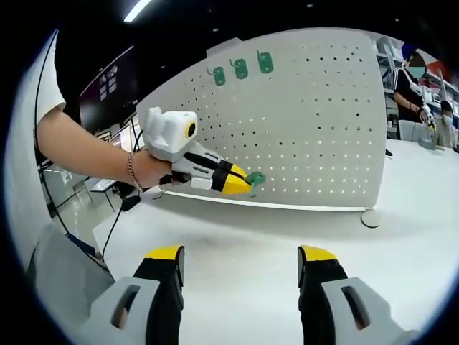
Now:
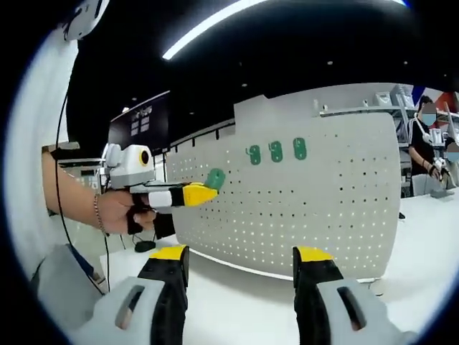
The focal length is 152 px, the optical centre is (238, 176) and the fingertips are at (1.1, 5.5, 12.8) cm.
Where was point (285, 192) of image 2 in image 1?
[256, 119]
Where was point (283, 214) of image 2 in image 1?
[258, 144]
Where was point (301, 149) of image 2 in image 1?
[267, 62]
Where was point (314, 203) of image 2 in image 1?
[289, 130]
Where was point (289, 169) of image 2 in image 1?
[257, 86]
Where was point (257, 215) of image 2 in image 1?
[231, 147]
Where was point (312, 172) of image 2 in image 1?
[282, 87]
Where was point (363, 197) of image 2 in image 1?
[343, 123]
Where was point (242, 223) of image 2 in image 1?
[217, 155]
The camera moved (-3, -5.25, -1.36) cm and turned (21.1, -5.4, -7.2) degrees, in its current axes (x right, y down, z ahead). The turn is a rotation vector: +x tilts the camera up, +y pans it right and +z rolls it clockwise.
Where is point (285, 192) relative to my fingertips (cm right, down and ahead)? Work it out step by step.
Same point in image 1: (256, 119)
Lens distortion: too large to triangulate
Depth by eye: about 31.0 cm
Right of the camera: about 9.8 cm
Down from the camera: about 3.5 cm
Offset = (right, down, depth) - fingertips = (9.8, 3.5, 31.0) - (1.1, 5.5, 12.8) = (8.7, -2.0, 18.2) cm
Would closing now pinch that exact spot? no
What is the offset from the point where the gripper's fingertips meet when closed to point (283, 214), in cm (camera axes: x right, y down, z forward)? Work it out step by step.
Same point in image 1: (258, 144)
Lens distortion: too large to triangulate
Depth by eye: about 31.4 cm
Right of the camera: about 9.8 cm
Down from the camera: about 8.3 cm
Offset = (right, down, depth) - fingertips = (9.8, 8.3, 31.4) - (1.1, 5.5, 12.8) = (8.7, 2.8, 18.6) cm
Would closing now pinch that exact spot? no
